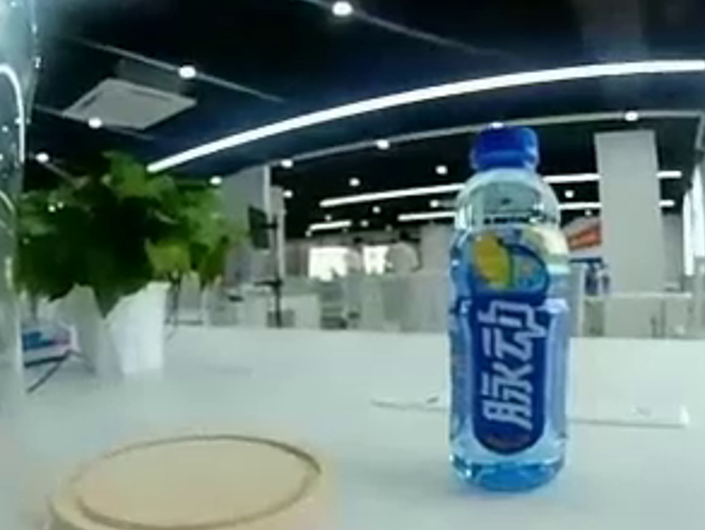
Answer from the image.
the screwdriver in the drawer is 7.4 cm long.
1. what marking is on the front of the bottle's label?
it has large white chinese characters on a dark blue background.
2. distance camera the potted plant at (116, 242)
62.4 cm
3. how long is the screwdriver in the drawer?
7.4 cm
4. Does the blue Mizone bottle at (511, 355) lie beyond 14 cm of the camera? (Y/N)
Y
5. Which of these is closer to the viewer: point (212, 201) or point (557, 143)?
point (212, 201)
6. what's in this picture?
a blue drink bottle, a leafy plant in a white pot and a round tan object sit on a white table in a big office-like room with lights on a dark ceiling.
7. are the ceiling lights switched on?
yes, the ceiling lights are on.
